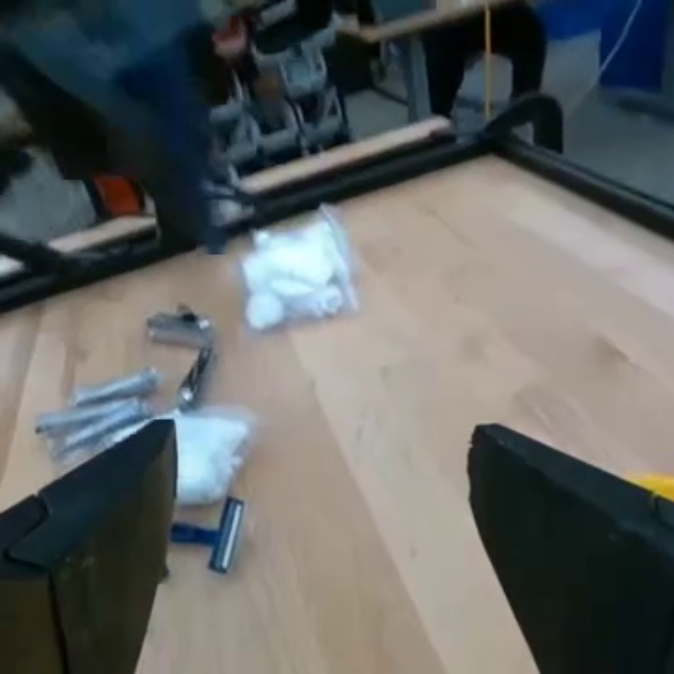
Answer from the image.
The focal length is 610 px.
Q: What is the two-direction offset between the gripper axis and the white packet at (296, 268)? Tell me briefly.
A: Move 0.8 inches to the right and 3.0 inches down.
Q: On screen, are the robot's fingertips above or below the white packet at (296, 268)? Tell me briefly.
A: The robot's fingertips appear below the white packet at (296, 268) in the photo.
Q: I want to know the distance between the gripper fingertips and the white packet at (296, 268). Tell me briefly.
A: Estimated at 17.2 inches.
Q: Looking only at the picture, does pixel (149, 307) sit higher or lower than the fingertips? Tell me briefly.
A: Pixel (149, 307) is higher in the picture.
